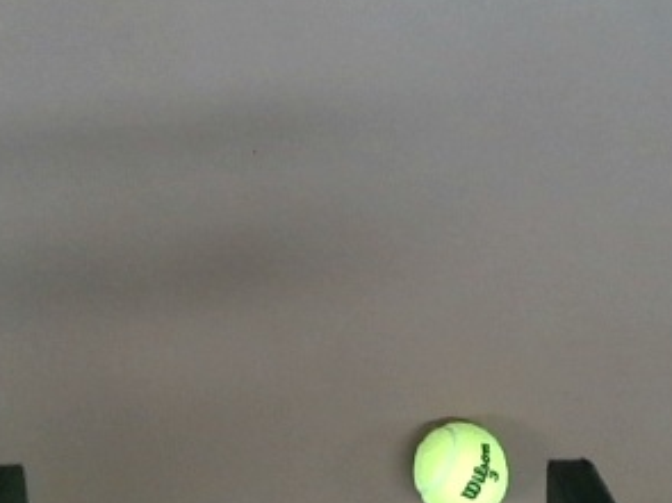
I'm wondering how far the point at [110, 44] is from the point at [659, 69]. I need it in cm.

38.5cm

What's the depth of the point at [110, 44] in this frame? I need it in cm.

61.0cm

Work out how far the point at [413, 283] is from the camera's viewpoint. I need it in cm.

65.5cm

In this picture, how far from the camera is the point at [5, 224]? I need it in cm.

65.3cm

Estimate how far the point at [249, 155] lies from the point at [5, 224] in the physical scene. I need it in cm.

18.9cm

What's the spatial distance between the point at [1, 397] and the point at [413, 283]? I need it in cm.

32.9cm

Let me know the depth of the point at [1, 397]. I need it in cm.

69.5cm

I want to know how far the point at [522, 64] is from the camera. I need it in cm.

60.4cm

